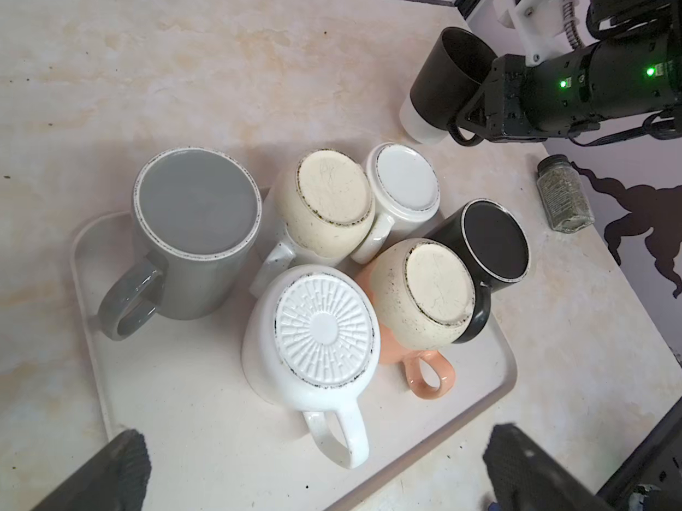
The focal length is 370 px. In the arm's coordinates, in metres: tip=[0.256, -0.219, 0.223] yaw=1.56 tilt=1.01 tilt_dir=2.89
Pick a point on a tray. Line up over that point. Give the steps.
Tray: pixel (246, 489)
Where the gripper would land: (211, 458)
Error right in the image ≈ 0.027 m
Error up in the image ≈ -0.019 m
Image right, in the arm's axes = (cos(yaw), sin(yaw)) = (cos(1.56), sin(1.56)) = (0.011, 1.000)
Image up, in the arm's axes = (-sin(yaw), cos(yaw)) = (-1.000, 0.011)
Move = error right * image right + error up * image up = 0.027 * (0.011, 1.000) + (-0.019) * (-1.000, 0.011) = (0.019, 0.027) m
Goal = tip + move = (0.256, -0.219) + (0.019, 0.027) = (0.275, -0.192) m
Length of the move = sqrt(0.019^2 + 0.027^2) = 0.033 m
Lined up before moving (within 0.02 m)? 0.033 >= 0.02, so no
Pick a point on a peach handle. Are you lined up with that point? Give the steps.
Peach handle: pixel (414, 372)
Where the gripper would land: (211, 458)
Error right in the image ≈ 0.174 m
Error up in the image ≈ 0.064 m
Image right, in the arm's axes = (cos(yaw), sin(yaw)) = (cos(1.56), sin(1.56)) = (0.011, 1.000)
Image up, in the arm's axes = (-sin(yaw), cos(yaw)) = (-1.000, 0.011)
Move = error right * image right + error up * image up = 0.174 * (0.011, 1.000) + 0.064 * (-1.000, 0.011) = (-0.062, 0.175) m
Goal = tip + move = (0.256, -0.219) + (-0.062, 0.175) = (0.194, -0.044) m
Length of the move = sqrt((-0.062)^2 + 0.175^2) = 0.186 m
Lined up (within 0.02 m)? 0.186 >= 0.02, so no
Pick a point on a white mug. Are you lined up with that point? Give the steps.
White mug: pixel (403, 180)
Where the gripper would land: (211, 458)
Error right in the image ≈ 0.139 m
Error up in the image ≈ 0.211 m
Image right, in the arm's axes = (cos(yaw), sin(yaw)) = (cos(1.56), sin(1.56)) = (0.011, 1.000)
Image up, in the arm's axes = (-sin(yaw), cos(yaw)) = (-1.000, 0.011)
Move = error right * image right + error up * image up = 0.139 * (0.011, 1.000) + 0.211 * (-1.000, 0.011) = (-0.209, 0.141) m
Goal = tip + move = (0.256, -0.219) + (-0.209, 0.141) = (0.047, -0.078) m
Length of the move = sqrt((-0.209)^2 + 0.141^2) = 0.252 m
Lined up (within 0.02 m)? 0.252 >= 0.02, so no
